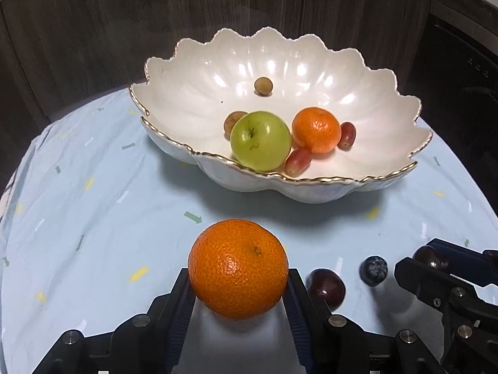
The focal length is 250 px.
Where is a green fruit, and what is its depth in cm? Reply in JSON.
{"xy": [260, 138], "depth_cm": 17.1}
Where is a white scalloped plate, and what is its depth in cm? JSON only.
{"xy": [189, 93], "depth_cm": 25.0}
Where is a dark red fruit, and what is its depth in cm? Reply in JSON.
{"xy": [324, 284], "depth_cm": 13.7}
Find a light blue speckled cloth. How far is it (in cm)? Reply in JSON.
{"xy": [98, 224], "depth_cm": 18.0}
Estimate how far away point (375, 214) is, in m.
0.187
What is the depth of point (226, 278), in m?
0.093
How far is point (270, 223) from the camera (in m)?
0.185
